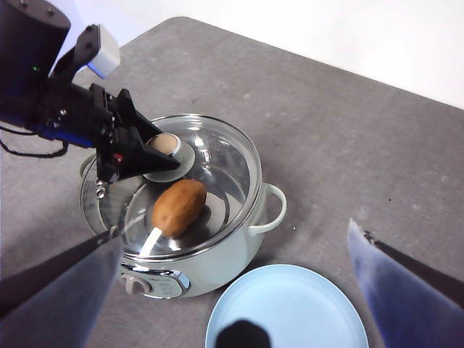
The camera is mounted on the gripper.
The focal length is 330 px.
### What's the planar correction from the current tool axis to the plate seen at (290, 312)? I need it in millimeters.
72mm right, 267mm down

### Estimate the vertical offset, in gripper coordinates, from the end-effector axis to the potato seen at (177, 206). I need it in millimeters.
135mm down

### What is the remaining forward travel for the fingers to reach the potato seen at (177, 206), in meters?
0.290m

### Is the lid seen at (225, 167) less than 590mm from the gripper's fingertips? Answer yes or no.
Yes

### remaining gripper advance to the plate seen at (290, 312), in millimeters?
232mm

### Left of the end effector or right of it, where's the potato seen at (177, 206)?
Left

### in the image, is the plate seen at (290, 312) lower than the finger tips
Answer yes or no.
Yes

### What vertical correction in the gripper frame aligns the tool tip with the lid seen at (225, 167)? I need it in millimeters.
104mm down

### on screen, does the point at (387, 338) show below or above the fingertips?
Below

